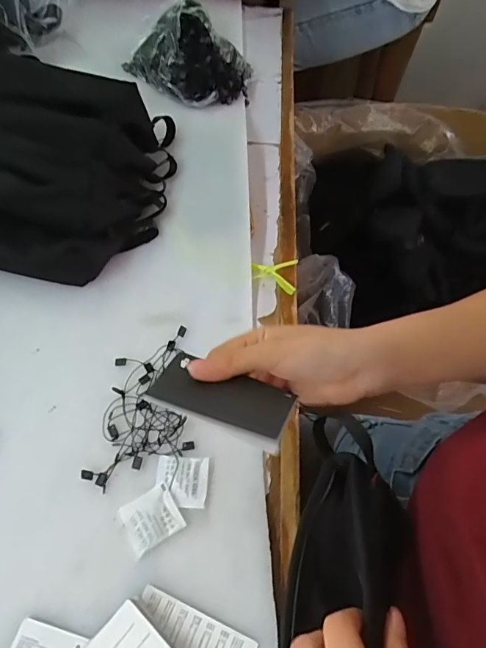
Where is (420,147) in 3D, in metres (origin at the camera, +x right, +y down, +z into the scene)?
(0.385, -0.384, 0.935)

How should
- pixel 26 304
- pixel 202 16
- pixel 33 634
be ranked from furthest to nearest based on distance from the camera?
1. pixel 202 16
2. pixel 26 304
3. pixel 33 634

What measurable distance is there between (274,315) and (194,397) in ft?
0.654

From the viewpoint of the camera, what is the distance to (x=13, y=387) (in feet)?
1.318

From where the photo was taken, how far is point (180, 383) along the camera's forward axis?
0.287m

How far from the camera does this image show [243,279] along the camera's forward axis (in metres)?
0.458

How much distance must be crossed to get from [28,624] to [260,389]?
0.238 m

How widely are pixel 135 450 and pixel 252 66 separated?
54.7 cm

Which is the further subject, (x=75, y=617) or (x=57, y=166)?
(x=57, y=166)

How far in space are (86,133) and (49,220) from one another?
0.099 meters

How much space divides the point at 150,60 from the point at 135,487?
1.770 feet

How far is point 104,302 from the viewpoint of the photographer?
0.445m

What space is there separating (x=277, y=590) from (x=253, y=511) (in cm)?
5.7

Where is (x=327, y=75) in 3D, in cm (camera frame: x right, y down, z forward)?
(20.0, -58.7, 101.1)

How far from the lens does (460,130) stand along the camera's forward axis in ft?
3.118

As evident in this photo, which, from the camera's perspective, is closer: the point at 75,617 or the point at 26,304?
the point at 75,617

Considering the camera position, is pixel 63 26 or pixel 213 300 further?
pixel 63 26

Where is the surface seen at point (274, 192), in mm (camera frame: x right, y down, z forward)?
(38, -161, 530)

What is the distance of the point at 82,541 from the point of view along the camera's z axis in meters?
0.347

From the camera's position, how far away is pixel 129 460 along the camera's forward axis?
0.376 meters

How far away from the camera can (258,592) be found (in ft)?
1.078

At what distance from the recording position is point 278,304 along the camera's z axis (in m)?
0.459

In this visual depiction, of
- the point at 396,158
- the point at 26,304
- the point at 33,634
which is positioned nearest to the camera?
the point at 33,634
